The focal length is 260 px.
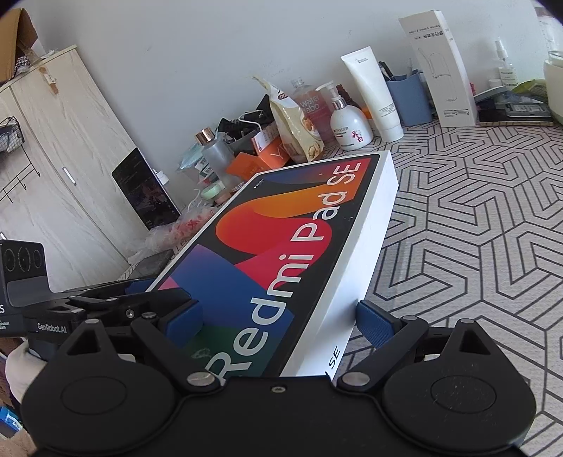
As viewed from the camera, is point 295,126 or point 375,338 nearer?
point 375,338

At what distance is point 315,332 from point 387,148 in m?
0.421

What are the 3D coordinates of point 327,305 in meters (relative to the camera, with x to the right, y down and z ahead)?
(0.022, 0.027, 0.113)

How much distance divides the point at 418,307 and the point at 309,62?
1.877 ft

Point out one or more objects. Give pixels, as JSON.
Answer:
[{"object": "cabinet", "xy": [52, 158]}]

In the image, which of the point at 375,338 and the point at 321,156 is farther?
the point at 321,156

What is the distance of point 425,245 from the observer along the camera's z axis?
228 millimetres

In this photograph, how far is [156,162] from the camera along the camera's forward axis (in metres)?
1.056

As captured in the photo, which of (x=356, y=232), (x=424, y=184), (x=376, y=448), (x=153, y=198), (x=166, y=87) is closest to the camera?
(x=376, y=448)

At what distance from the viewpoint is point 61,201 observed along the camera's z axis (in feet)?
2.524

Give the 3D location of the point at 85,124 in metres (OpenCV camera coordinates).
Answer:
(-0.835, -0.522, 0.825)

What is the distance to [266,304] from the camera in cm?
13.0

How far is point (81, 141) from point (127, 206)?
0.372m

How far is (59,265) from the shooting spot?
30.30 inches

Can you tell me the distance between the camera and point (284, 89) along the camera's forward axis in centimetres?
58.2

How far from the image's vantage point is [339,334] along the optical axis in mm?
116

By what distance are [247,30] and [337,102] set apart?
326 millimetres

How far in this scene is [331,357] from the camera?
11.1cm
